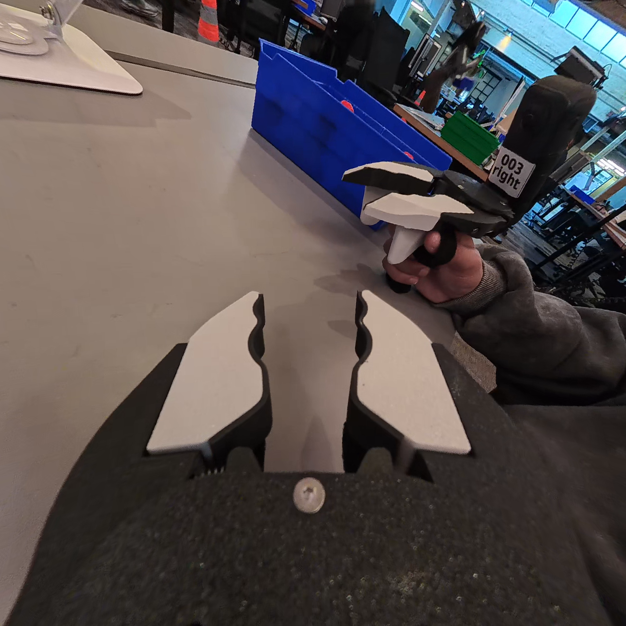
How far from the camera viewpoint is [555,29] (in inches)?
178.70

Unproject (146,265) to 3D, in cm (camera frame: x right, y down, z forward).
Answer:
(-12.3, -3.5, 19.3)

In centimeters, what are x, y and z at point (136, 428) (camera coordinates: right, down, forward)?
(-4.3, 2.8, 6.4)

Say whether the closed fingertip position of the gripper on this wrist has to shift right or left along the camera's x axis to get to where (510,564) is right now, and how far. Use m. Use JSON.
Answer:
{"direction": "right", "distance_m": 0.032}

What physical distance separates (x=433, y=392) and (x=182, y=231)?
0.23 meters

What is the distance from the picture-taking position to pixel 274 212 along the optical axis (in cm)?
30.8

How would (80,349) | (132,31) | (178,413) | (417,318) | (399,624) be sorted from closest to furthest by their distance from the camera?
(399,624), (178,413), (80,349), (417,318), (132,31)

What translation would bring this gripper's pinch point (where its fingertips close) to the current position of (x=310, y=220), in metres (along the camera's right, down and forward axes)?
(-0.002, -0.107, 0.188)

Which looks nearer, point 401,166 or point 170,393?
point 170,393

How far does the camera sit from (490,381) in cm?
36.1

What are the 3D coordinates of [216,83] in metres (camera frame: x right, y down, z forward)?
(-0.173, -0.414, 0.474)

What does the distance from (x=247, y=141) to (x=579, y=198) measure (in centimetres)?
521.1

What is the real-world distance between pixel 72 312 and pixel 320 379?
0.16 meters

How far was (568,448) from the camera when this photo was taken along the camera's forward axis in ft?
0.81

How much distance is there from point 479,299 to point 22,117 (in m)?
0.47

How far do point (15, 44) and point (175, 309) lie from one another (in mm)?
349

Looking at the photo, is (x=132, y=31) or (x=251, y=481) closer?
(x=251, y=481)

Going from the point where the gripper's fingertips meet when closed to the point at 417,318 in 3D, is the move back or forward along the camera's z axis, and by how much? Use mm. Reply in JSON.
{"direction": "forward", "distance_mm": 165}

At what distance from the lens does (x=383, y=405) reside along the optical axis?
0.231ft

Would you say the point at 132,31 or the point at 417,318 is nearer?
the point at 417,318

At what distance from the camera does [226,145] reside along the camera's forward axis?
35.2 centimetres

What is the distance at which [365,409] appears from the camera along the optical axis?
2.73 inches

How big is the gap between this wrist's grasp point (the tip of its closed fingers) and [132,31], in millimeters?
635

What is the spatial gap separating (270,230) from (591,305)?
3701mm

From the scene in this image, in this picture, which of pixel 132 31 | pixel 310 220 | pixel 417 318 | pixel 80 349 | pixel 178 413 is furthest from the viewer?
pixel 132 31

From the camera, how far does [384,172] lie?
0.748 feet

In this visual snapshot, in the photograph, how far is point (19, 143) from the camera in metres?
0.21
